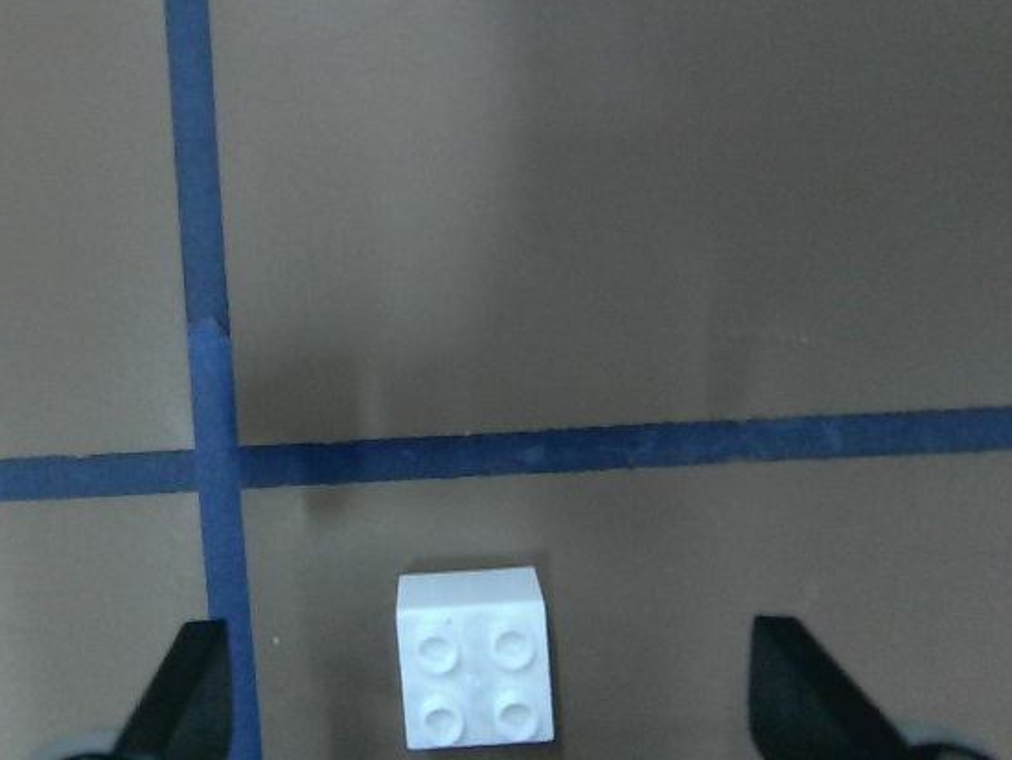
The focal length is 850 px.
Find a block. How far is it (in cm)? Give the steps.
Position in the image: (473, 644)
Opposite edges: (400, 663), (547, 653)
Size in the image = √((547 - 400)² + (663 - 653)²) = 147 px
True size ≈ 3.2 cm
Distance = focal length × true size / size in the image = 850 × 3.2 / 147 = 18.5 cm
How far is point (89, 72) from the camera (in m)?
0.19
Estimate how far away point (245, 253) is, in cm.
19.6
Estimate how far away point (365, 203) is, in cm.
19.4
